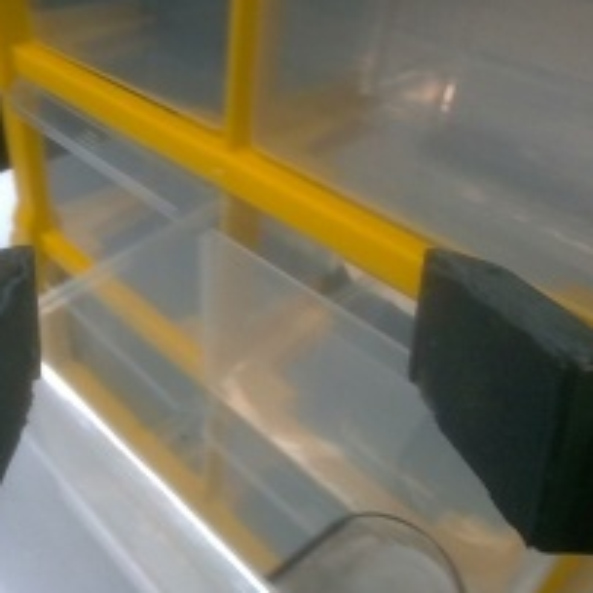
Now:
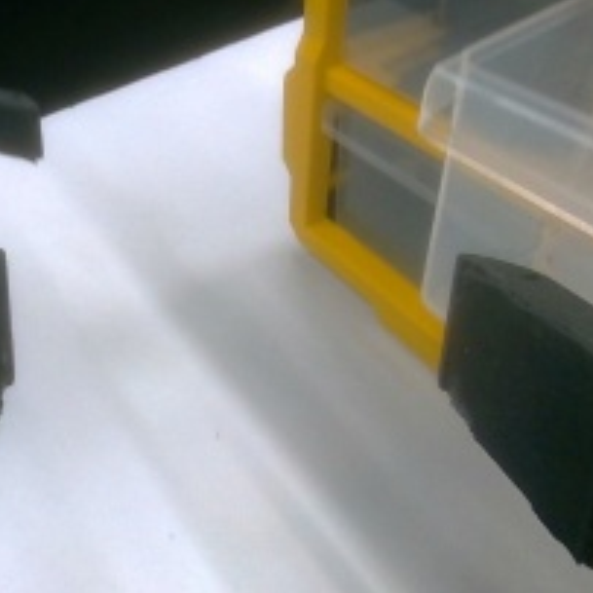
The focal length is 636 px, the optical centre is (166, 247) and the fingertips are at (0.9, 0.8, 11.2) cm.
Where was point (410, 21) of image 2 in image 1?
[109, 191]
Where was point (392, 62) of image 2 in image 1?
[98, 227]
